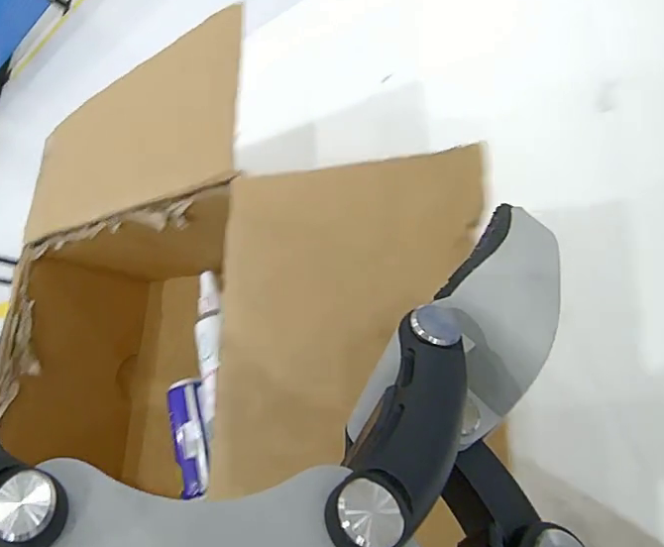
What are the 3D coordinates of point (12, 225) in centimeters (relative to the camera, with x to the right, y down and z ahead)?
(-214.4, -28.1, 284.2)

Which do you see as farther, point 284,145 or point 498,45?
point 284,145

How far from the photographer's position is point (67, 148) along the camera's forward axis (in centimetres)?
40.0

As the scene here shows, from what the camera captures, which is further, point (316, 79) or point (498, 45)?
point (316, 79)

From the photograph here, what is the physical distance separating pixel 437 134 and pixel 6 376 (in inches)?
16.74

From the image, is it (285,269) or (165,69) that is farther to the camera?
(165,69)

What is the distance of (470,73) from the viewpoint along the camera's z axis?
0.361m

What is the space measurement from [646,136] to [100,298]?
0.469 m

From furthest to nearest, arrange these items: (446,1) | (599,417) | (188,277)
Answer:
(188,277), (446,1), (599,417)

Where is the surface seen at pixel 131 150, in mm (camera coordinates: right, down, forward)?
(-149, -89, 325)

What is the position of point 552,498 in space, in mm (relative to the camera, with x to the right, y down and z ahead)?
(113, 117, 299)

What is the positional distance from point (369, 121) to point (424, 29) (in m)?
0.088

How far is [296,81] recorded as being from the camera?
468 millimetres

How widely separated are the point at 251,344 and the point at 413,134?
0.229 m

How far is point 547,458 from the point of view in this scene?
304 millimetres

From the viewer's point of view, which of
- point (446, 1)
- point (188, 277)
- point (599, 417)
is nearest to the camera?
point (599, 417)

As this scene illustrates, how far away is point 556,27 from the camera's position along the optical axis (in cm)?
32.8

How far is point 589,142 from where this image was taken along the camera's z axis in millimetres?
311

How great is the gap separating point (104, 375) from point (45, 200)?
0.628 ft

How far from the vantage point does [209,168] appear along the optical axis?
10.52 inches

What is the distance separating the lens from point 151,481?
477 millimetres

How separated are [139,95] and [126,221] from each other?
3.81 inches

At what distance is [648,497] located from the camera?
0.907 feet
